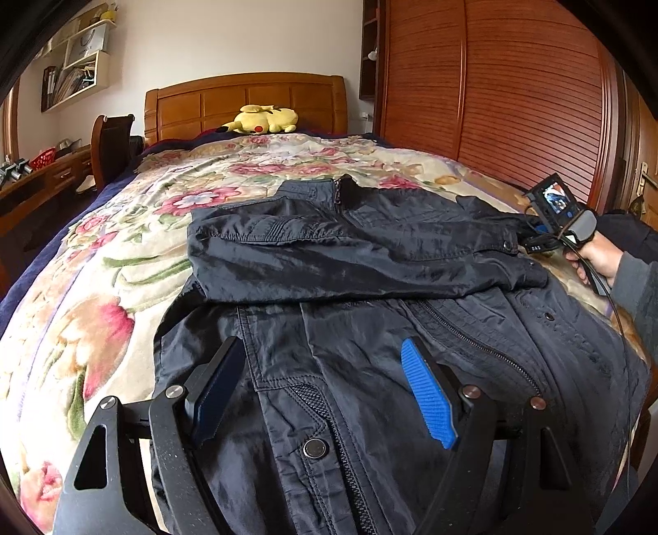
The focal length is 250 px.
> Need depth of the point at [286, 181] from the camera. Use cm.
50.4cm
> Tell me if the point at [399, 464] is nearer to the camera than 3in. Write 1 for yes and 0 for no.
0
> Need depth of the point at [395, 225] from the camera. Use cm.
39.1cm
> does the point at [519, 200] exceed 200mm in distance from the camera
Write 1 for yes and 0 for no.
1
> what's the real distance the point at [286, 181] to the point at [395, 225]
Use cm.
25.2cm
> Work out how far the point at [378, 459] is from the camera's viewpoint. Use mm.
119mm
